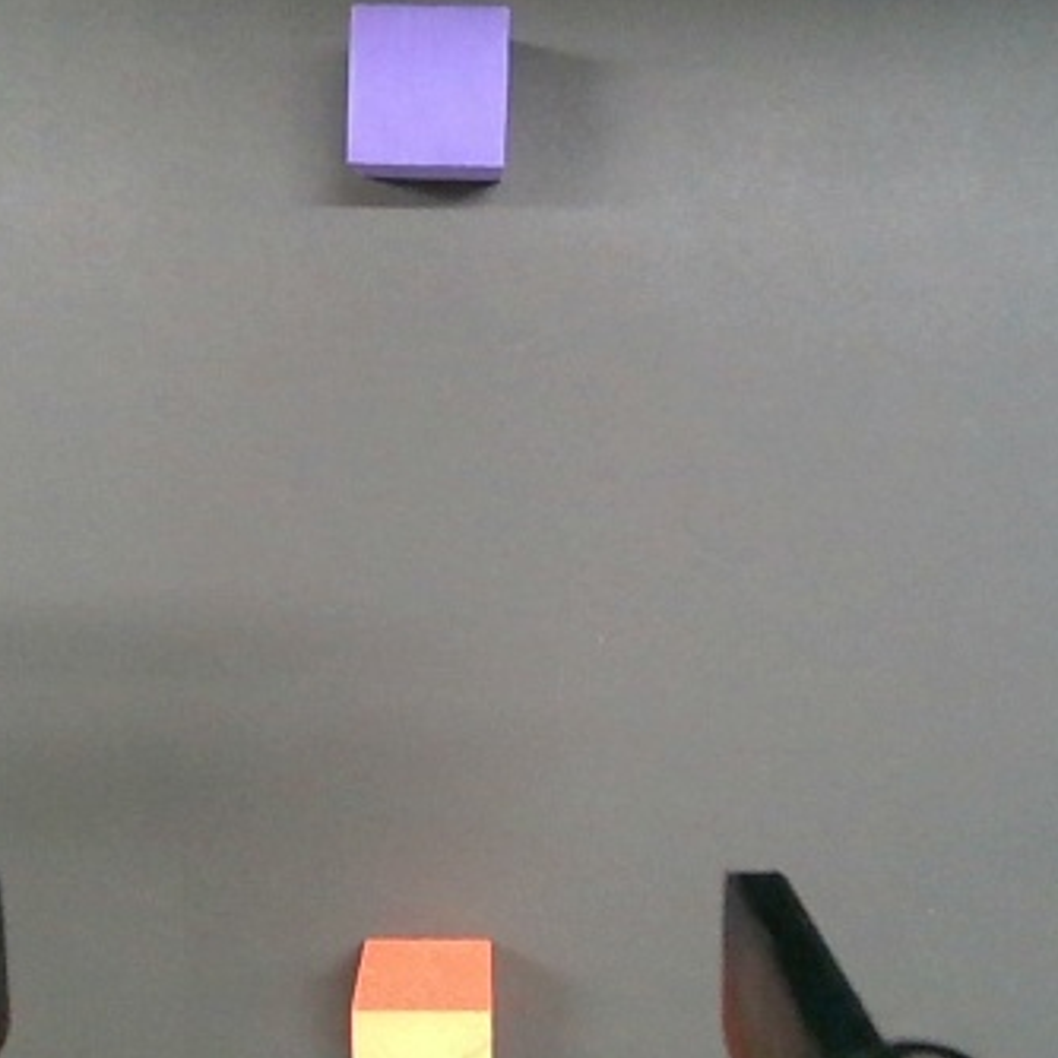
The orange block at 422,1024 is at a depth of 0.531 meters.
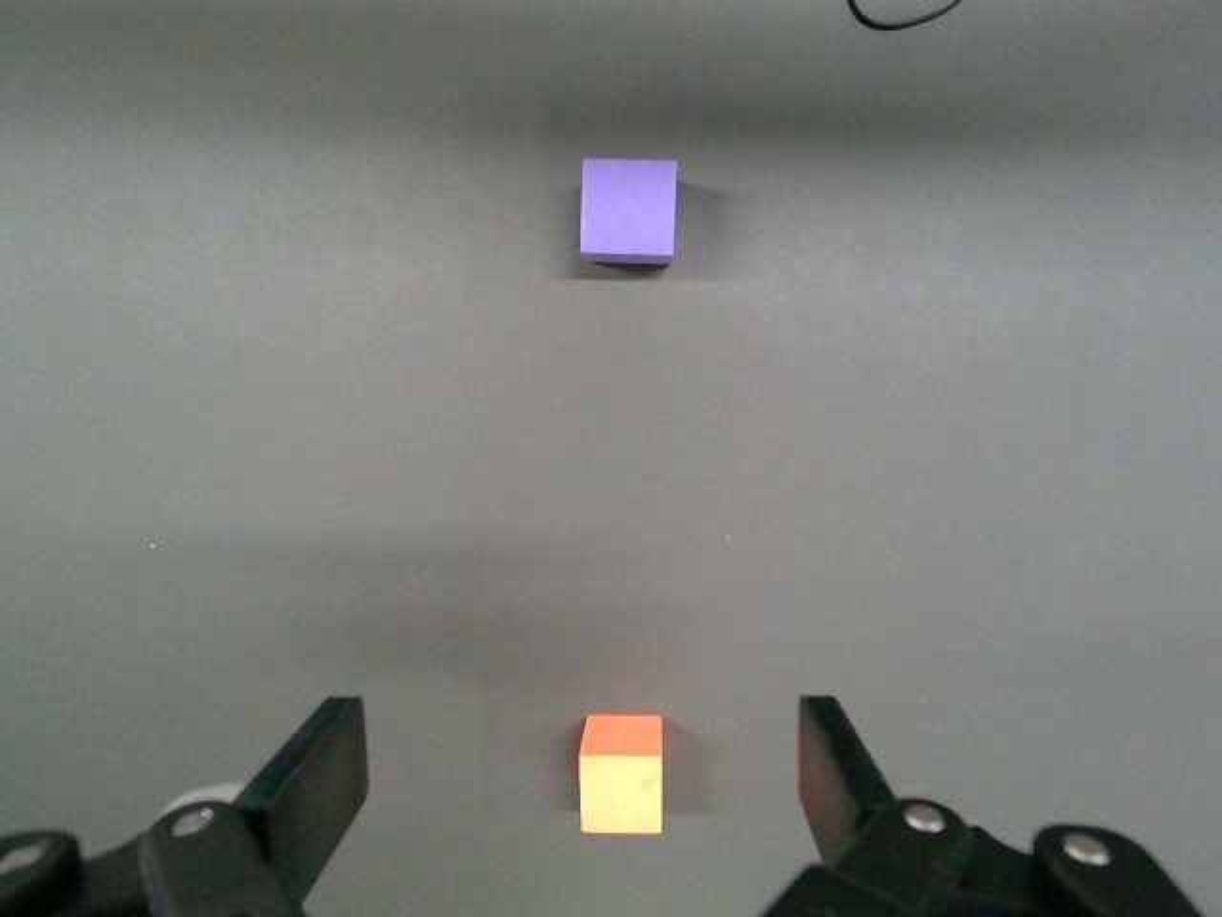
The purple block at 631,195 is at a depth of 0.475 meters.
